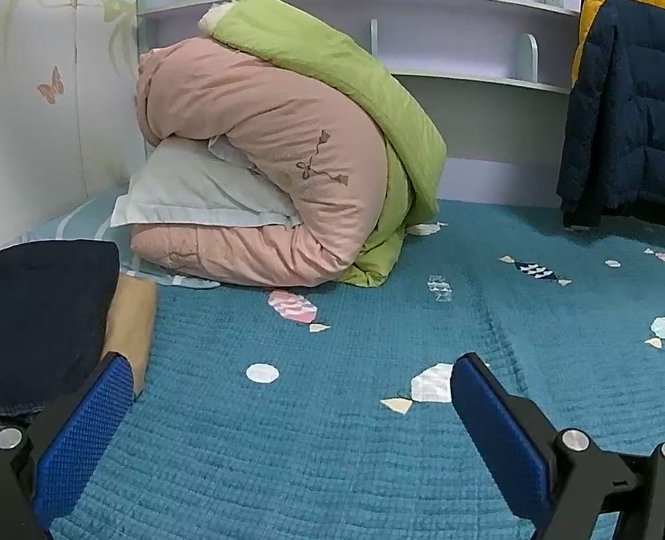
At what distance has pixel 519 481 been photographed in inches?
2.88

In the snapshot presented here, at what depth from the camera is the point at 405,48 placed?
1.005 m

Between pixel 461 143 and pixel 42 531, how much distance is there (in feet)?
4.081

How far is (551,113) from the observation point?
1.034 metres

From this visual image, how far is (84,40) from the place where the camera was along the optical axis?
2.528 feet

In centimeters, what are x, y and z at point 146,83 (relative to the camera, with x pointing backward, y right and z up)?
(-65.7, -36.0, 36.7)

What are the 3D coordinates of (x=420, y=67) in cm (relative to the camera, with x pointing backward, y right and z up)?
(-102.5, 26.9, 57.9)

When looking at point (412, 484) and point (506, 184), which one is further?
point (506, 184)

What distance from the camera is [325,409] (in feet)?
1.475

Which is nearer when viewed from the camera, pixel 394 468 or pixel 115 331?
pixel 394 468

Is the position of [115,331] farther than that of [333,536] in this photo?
Yes

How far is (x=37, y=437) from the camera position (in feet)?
0.207

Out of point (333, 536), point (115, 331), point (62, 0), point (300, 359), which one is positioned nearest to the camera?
point (333, 536)

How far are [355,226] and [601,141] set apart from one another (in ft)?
2.206

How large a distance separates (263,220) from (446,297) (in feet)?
1.155

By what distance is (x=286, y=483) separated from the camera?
350 millimetres

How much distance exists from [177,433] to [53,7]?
981 millimetres

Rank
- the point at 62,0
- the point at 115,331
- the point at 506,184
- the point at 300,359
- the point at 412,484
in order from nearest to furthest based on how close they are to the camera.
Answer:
the point at 412,484 < the point at 115,331 < the point at 300,359 < the point at 62,0 < the point at 506,184

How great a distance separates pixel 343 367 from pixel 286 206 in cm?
30.9

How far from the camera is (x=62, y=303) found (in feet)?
1.383

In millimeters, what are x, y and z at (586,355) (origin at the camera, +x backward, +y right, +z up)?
(-518, 399, -136)

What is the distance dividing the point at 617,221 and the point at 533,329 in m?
0.842

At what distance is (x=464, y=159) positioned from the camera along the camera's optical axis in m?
1.141
